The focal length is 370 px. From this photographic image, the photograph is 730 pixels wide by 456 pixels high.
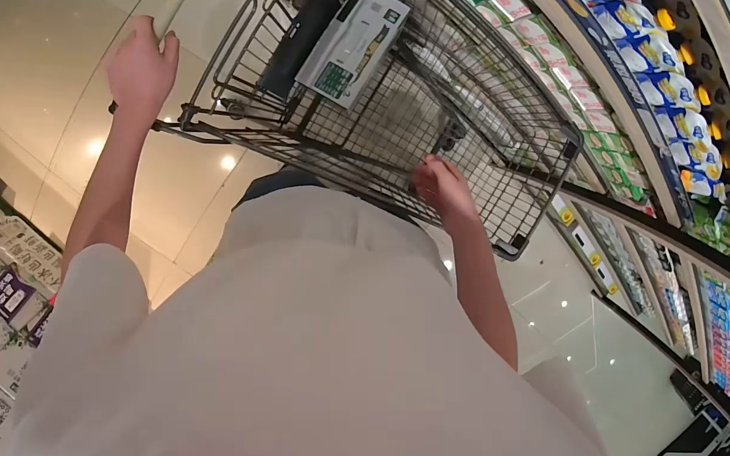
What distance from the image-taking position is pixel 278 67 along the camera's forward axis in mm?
659

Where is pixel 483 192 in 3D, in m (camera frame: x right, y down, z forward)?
(0.338, -0.104, 1.006)

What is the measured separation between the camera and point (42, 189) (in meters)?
1.133

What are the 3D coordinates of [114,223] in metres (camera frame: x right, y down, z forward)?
(-0.289, -0.010, 0.357)

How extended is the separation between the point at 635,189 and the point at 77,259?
111.8 centimetres

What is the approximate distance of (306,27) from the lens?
2.137 feet

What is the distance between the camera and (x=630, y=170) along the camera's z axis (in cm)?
73.7

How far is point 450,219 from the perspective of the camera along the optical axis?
1.902 feet

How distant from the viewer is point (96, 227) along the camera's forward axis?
0.332 m

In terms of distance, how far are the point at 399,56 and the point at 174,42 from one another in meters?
0.689

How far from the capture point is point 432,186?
2.210ft

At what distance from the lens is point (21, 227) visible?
42.90 inches

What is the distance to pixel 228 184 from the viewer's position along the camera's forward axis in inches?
54.94

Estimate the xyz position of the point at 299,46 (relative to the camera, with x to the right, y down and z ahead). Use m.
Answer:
(-0.123, -0.371, 0.677)
